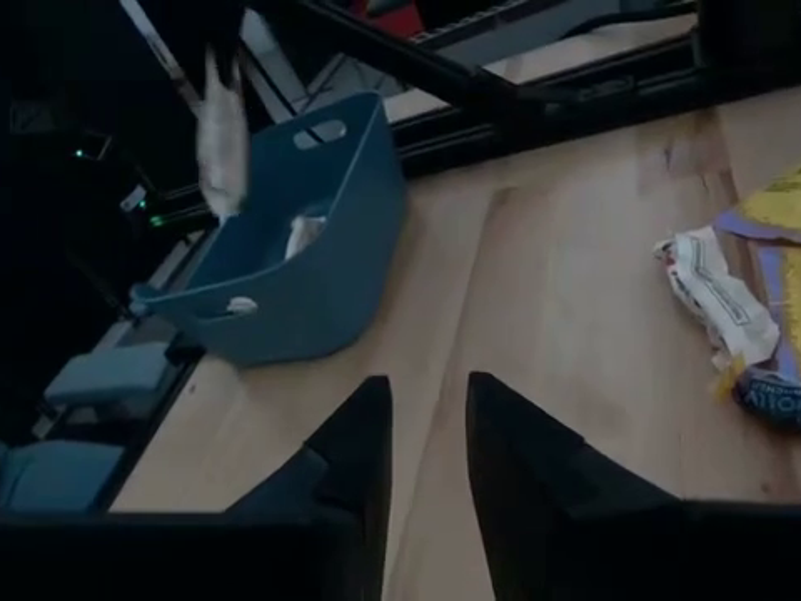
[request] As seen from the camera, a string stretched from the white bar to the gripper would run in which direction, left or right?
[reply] Left.
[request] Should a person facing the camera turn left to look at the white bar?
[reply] Yes.
